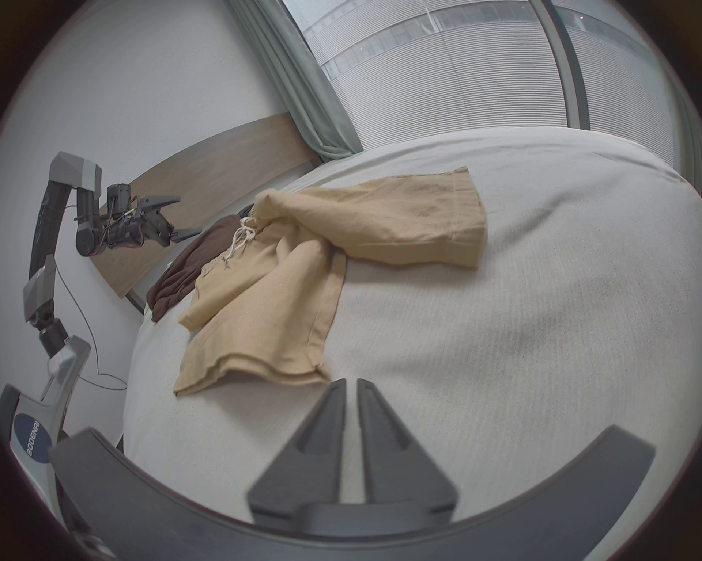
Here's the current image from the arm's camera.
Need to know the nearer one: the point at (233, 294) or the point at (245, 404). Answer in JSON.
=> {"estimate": "point at (245, 404)"}
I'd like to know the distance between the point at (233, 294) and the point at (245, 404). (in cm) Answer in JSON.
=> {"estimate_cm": 13}
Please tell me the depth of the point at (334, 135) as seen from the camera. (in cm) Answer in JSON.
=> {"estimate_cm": 107}
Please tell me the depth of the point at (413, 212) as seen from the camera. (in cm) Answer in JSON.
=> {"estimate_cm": 15}
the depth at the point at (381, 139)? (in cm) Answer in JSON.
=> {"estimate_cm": 107}
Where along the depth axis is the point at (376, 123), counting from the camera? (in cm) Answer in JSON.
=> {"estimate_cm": 100}
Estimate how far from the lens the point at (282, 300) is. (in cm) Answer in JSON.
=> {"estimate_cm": 12}
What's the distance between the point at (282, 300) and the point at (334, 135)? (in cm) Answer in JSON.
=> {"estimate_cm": 137}
